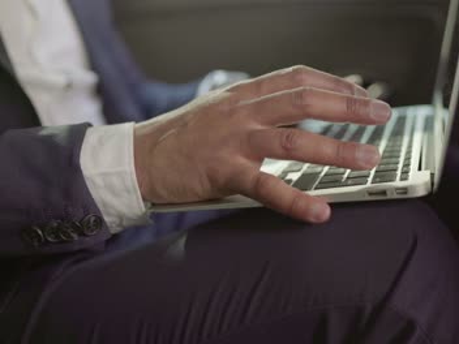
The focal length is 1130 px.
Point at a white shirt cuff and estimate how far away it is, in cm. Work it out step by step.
Location: (114, 175)
Edges: (102, 125), (125, 227)
Span in the image = √((125 - 102)² + (227 - 125)²) = 105 px
Real span ≈ 8.0 cm
Distance = focal length × real span / span in the image = 1130 × 8.0 / 105 = 86.1 cm
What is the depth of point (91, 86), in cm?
111.0
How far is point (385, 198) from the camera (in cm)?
85.5
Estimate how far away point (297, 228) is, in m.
0.833
